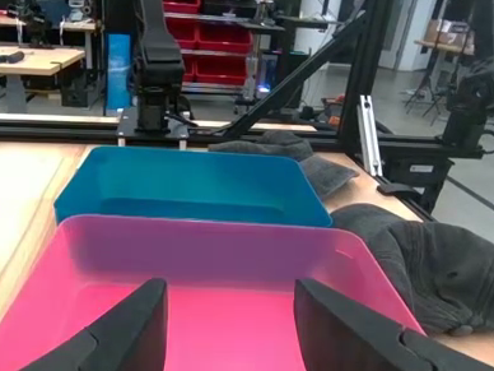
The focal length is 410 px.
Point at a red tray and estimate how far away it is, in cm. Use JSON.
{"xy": [227, 38], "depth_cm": 354.5}
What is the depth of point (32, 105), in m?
2.487
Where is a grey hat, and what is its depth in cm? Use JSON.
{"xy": [467, 287], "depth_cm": 37.2}
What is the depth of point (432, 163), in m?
0.809
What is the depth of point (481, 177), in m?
3.120
